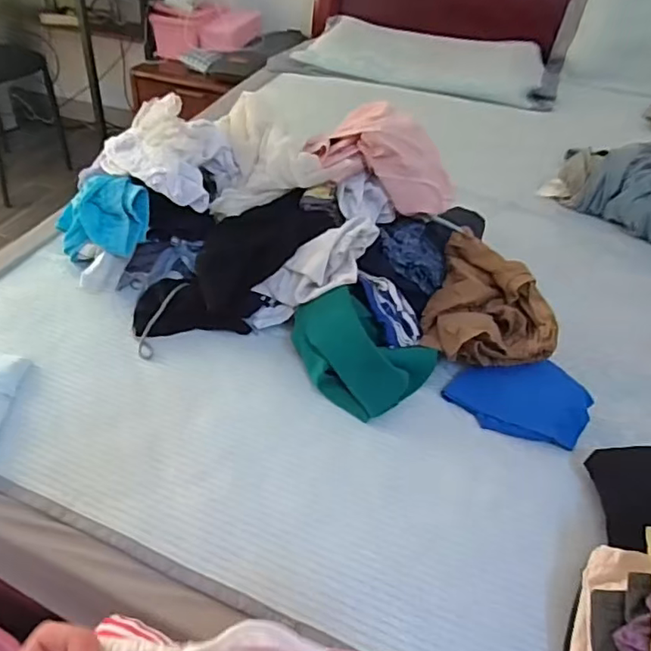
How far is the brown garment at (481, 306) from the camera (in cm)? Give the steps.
Endpoints: (421, 323), (557, 323)
Physical size ≈ 19.9 cm
Size in pixels = 557 - 421 = 136 px
Focal length ≈ 550 px
Depth = focal length × physical size / size in pixels = 550 × 19.9 / 136 = 80.5 cm
